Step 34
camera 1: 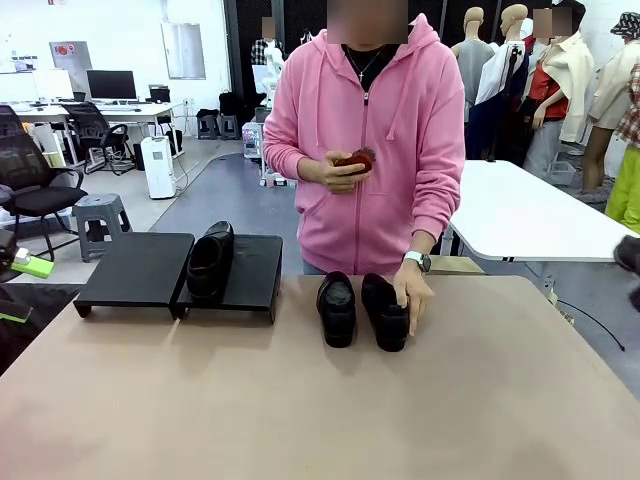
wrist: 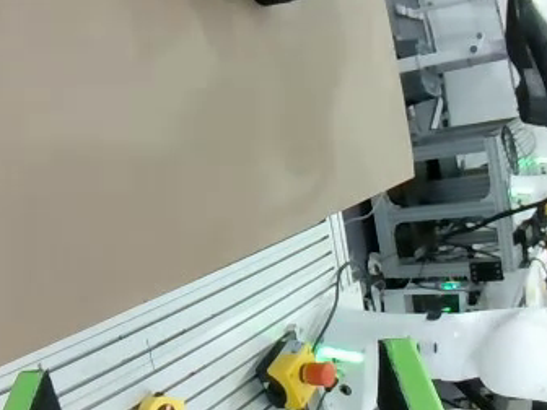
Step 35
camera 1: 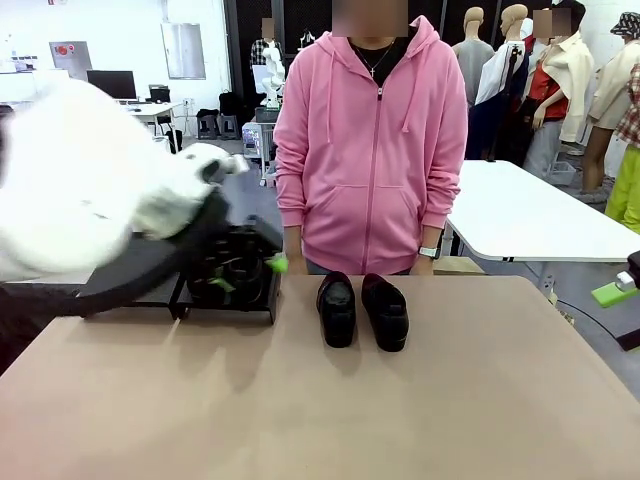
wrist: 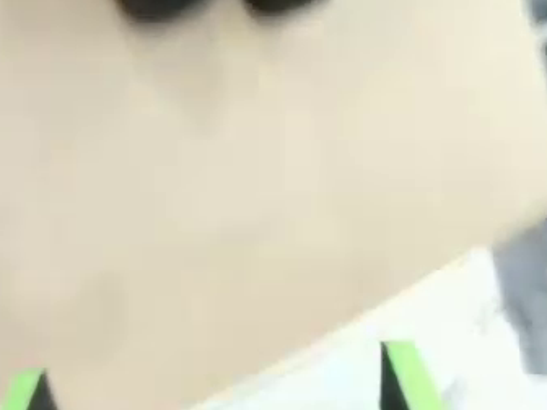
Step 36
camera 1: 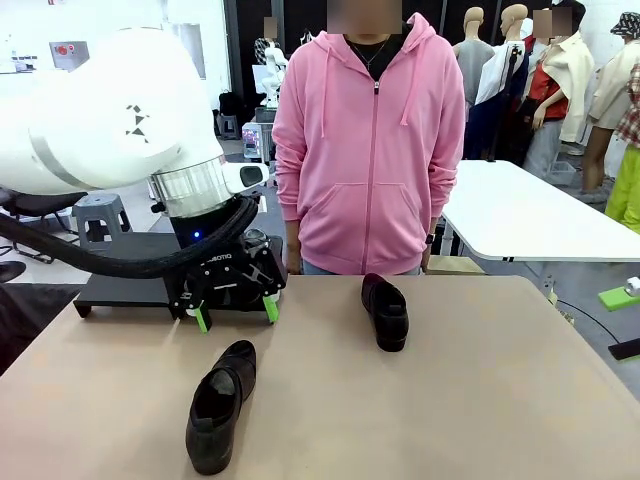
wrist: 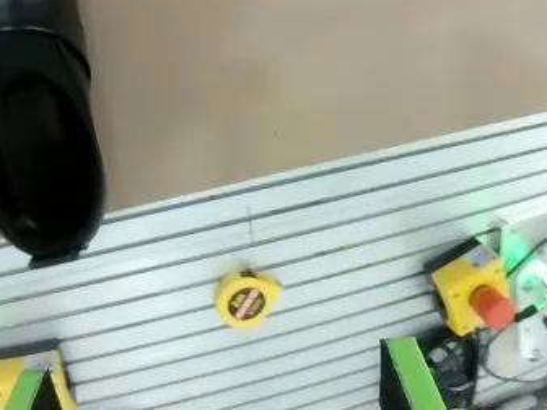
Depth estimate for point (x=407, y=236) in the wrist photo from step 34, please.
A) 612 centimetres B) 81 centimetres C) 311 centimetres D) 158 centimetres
C

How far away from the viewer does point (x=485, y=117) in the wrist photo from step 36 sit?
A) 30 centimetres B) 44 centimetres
B

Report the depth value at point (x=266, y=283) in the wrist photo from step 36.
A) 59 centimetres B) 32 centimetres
A

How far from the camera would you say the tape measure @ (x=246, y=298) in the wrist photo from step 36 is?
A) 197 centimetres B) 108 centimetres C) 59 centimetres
C

